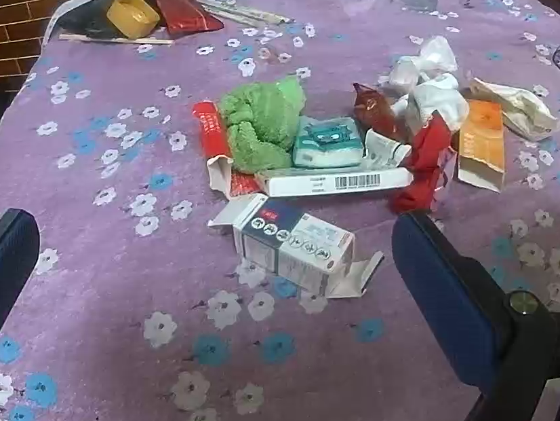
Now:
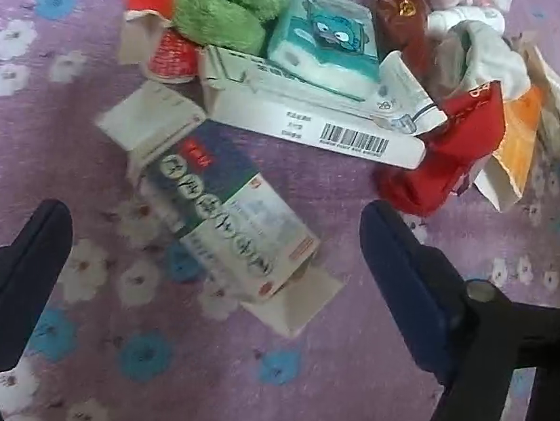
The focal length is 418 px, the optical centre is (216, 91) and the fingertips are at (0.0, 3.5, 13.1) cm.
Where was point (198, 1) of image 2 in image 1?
[244, 147]
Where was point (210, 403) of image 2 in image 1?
[329, 365]
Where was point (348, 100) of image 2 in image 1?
[349, 167]
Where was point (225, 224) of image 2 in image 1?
[295, 240]
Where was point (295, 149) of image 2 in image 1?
[324, 197]
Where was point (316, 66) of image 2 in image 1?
[322, 155]
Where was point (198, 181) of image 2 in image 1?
[273, 225]
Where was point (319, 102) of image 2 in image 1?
[330, 172]
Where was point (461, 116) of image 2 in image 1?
[421, 144]
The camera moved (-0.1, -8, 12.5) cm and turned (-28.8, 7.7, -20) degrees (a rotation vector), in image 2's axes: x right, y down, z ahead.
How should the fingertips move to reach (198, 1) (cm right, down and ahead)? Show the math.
Same point in image 1: (244, 147)
Lens distortion: small
Without the rotation = (244, 147) rotated by (28.8, -7.7, 20) degrees = (204, -70)
Shift in y = -70 - 1 = -71 px
Pixels from centre = -70 - 91 = -161 px
Depth = (focal length × move down - pixels from centre × move ahead) / shift = (418 × (-8) - (-161) × 12.5) / (-71) = (-3344 - (-2012.5)) / (-71) = -1331.5 / (-71) = 18.8 cm
Right of the camera = (x - centre x) × depth / focal length = (198 - 216) × 18.8 / 418 = -0.8 cm
Down from the camera = (y - centre y) × depth / focal length = (1 - 91) × 18.8 / 418 = -4.0 cm
Offset = (right, down, depth) - fingertips = (-0.8, -4.0, 18.8) - (0.0, 3.5, 13.1) = (-0.8, -7.5, 5.7) cm
Would closing now pinch that exact spot? no
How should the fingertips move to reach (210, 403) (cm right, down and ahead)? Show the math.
Same point in image 1: (329, 365)
Lens distortion: large, but it mostly cancels out here
Without the rotation = (329, 365) rotated by (28.8, -7.7, 20) degrees = (208, 133)
Shift in y = 133 - 403 = -270 px
Pixels from centre = 133 - 91 = 42 px
Depth = (focal length × move down - pixels from centre × move ahead) / shift = (418 × (-8) - 42 × 12.5) / (-270) = (-3344 - 525) / (-270) = -3869 / (-270) = 14.3 cm
Right of the camera ≈ -0.3 cm
Down from the camera ≈ 13.4 cm
Offset = (right, down, depth) - fingertips = (-0.3, 13.4, 14.3) - (0.0, 3.5, 13.1) = (-0.3, 9.9, 1.2) cm
Would closing now pinch that exact spot? no
